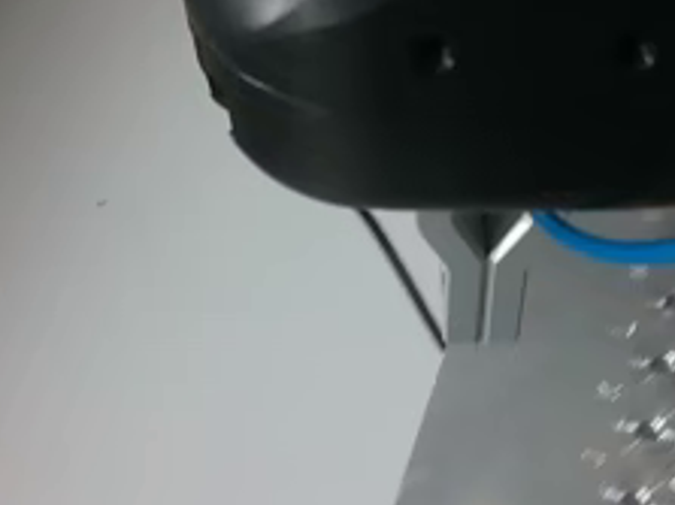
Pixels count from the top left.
[request] From this vantage point, how far off is the spot at (346, 303)?
A. 113.7 centimeters
B. 52.7 centimeters
[reply] A.
[request] Estimate the true distance between the spot at (612, 388) and the spot at (204, 361).
A. 96.6 centimeters
B. 185.1 centimeters
[reply] A.
[request] Find the distance between the spot at (346, 303) and the spot at (567, 397).
A. 89.3 centimeters
B. 168.9 centimeters
[reply] A.
